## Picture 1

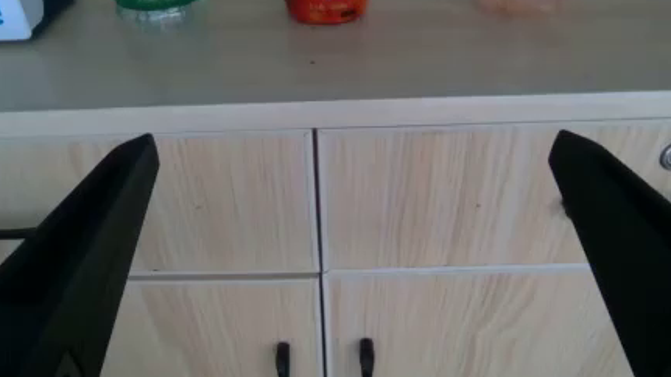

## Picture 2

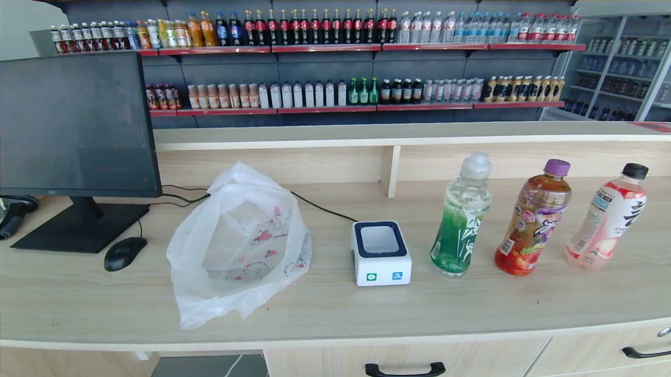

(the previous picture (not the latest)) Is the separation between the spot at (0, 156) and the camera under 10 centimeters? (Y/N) N
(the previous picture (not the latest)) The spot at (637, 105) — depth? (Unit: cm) 25.5 centimeters
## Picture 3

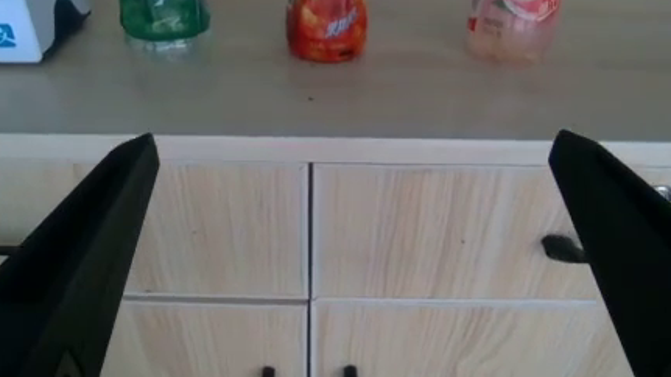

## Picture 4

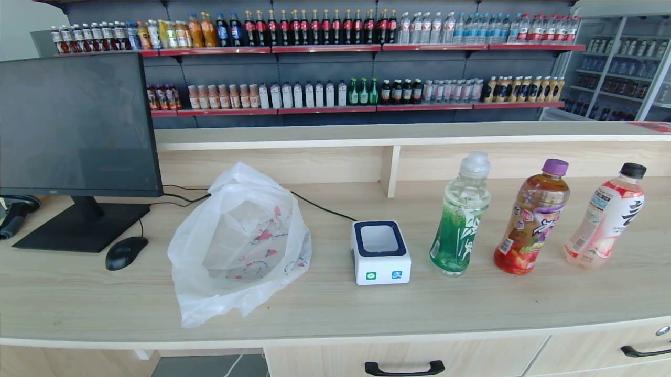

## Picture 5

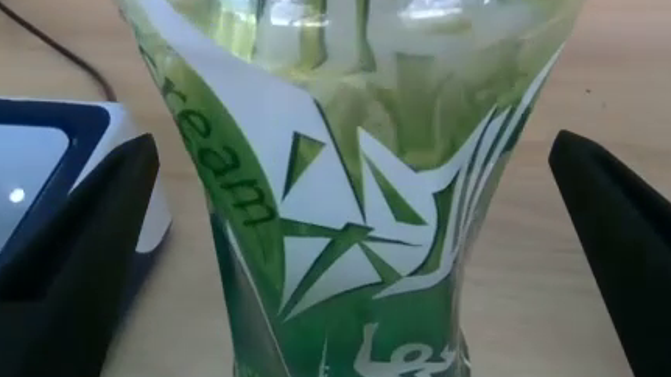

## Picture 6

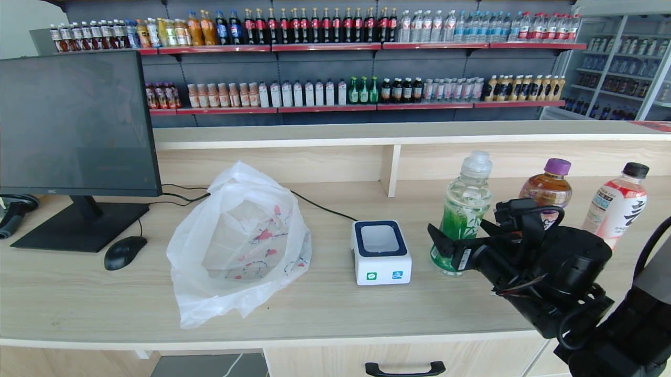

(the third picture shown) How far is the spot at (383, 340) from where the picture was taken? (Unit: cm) 36.4 centimeters
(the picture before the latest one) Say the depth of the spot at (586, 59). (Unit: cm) 29.1 centimeters
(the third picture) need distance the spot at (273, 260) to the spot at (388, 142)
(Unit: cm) 10.4 centimeters
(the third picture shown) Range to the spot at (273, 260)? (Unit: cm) 30.8 centimeters
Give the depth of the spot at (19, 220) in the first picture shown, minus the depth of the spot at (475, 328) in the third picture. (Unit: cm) -7.8 centimeters
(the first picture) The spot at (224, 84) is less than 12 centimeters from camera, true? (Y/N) N
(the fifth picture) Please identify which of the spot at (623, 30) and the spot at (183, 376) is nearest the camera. The spot at (183, 376)
